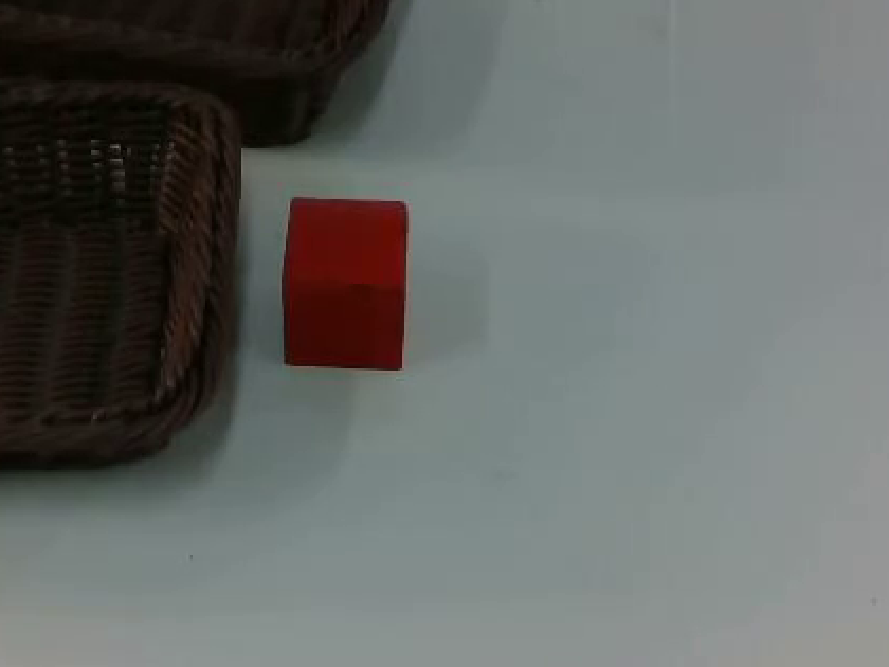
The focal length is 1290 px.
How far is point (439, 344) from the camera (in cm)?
53.2
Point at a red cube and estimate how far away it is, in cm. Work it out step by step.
Location: (346, 284)
Opposite edges: (341, 366), (347, 199)
Size in the image = sqrt((347 - 341)**2 + (366 - 199)**2) = 167 px
True size ~ 6.6 cm
Distance = focal length * true size / size in the image = 1290 * 6.6 / 167 = 51.0 cm
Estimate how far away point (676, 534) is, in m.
0.47
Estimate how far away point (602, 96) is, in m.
0.64
